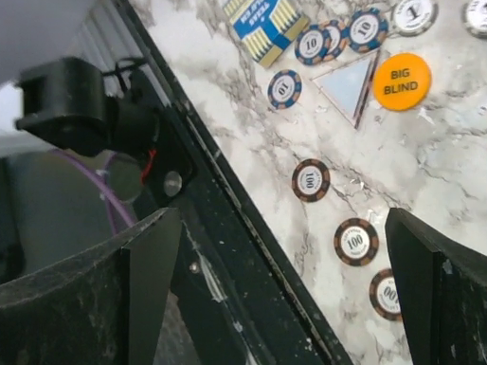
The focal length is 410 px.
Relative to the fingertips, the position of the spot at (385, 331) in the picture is lower.
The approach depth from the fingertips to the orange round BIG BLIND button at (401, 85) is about 19 centimeters.
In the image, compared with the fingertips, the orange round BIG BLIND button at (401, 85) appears higher.
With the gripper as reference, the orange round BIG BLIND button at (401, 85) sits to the right.
